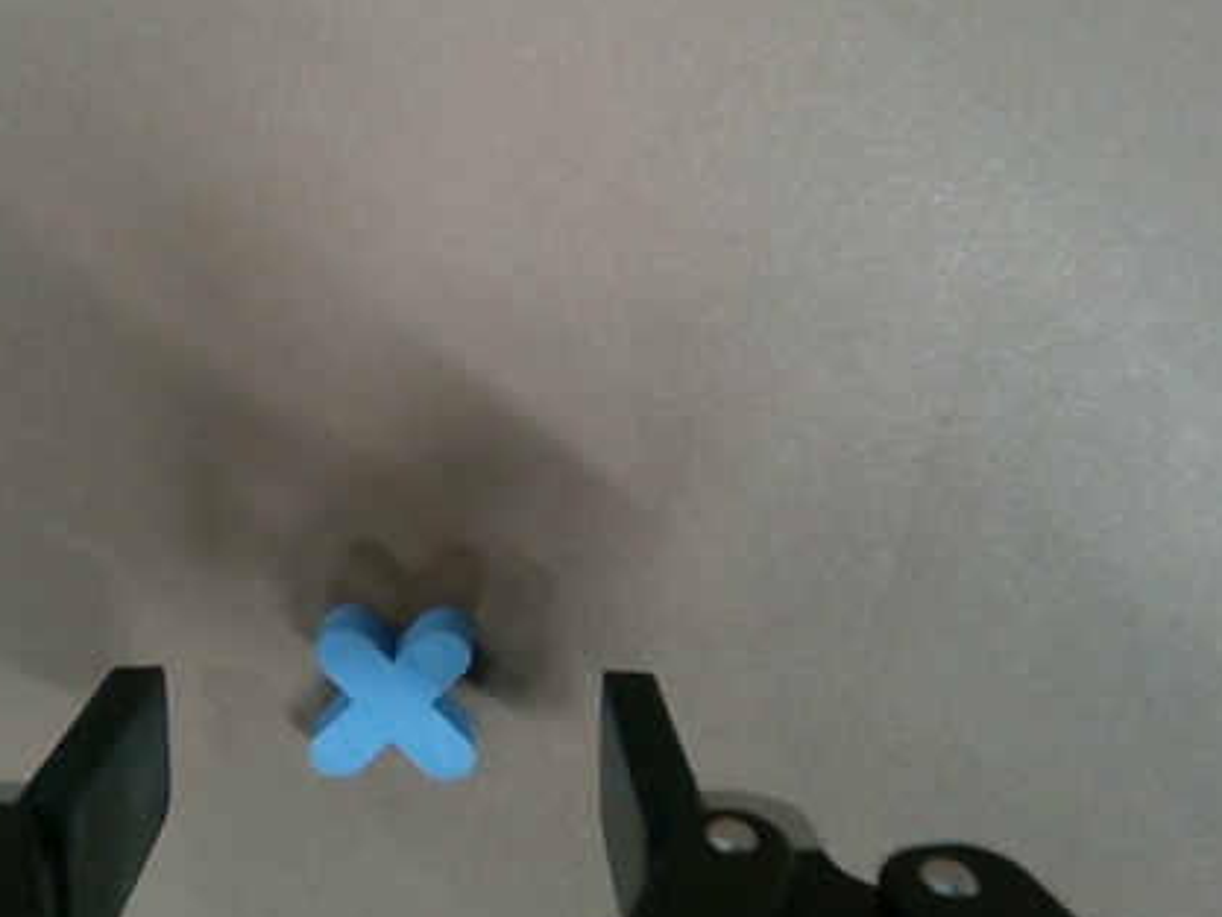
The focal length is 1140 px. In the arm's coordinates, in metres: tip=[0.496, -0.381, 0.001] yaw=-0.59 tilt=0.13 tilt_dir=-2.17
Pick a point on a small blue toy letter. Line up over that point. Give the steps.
Small blue toy letter: pixel (394, 681)
Going straight down, the gripper lands at: (380, 764)
Error right in the image ≈ 0.003 m
Error up in the image ≈ 0.015 m
Image right, in the arm's axes = (cos(yaw), sin(yaw)) = (cos(-0.59), sin(-0.59)) = (0.831, -0.556)
Image up, in the arm's axes = (-sin(yaw), cos(yaw)) = (0.556, 0.831)
Move = error right × image right + error up × image up = 0.003 × (0.831, -0.556) + 0.015 × (0.556, 0.831) = (0.011, 0.011) m
New position = tip + move = (0.496, -0.381) + (0.011, 0.011) = (0.507, -0.370) m
Length of the move = √(0.011² + 0.011²) = 0.016 m
Lined up before the move (within 0.02 m)? 0.016 < 0.02, so yes
